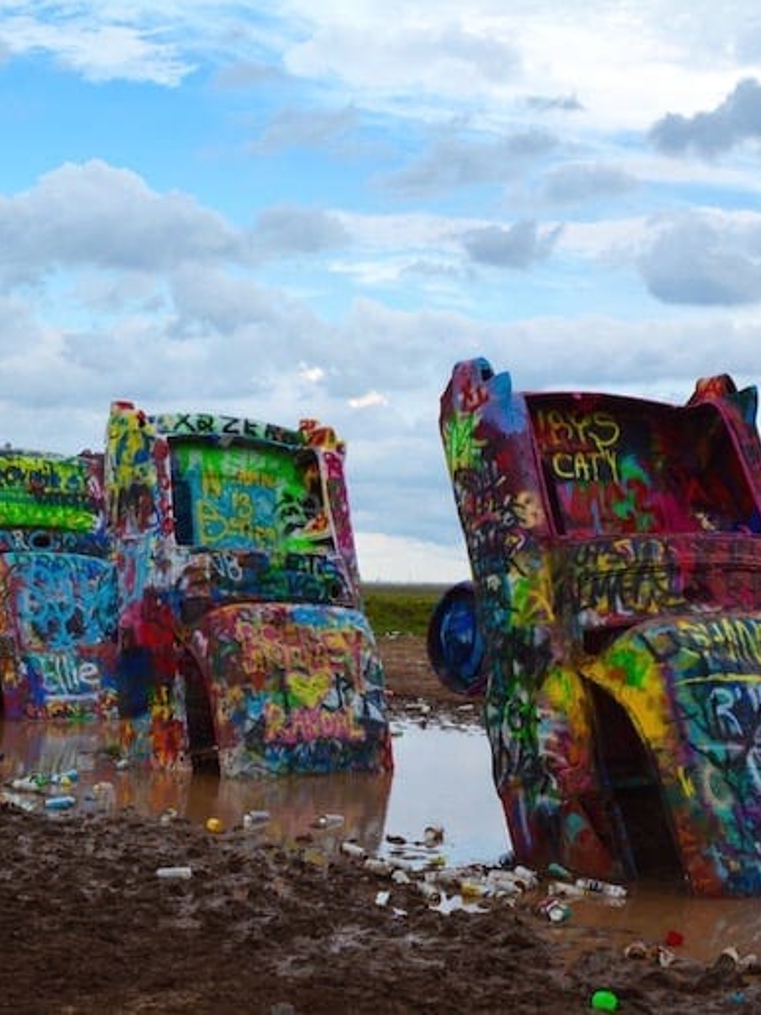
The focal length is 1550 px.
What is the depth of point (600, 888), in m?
9.344
